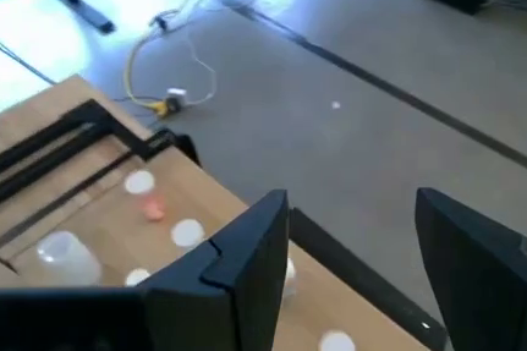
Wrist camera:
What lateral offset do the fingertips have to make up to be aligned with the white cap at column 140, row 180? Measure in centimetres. left 18.8
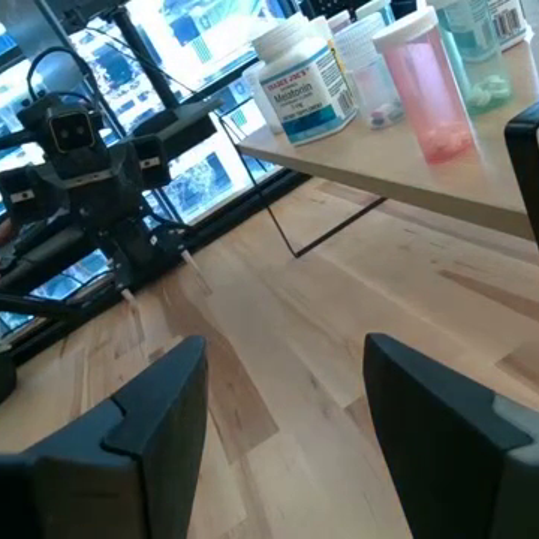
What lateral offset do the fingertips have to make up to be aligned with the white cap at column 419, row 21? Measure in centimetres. right 5.7
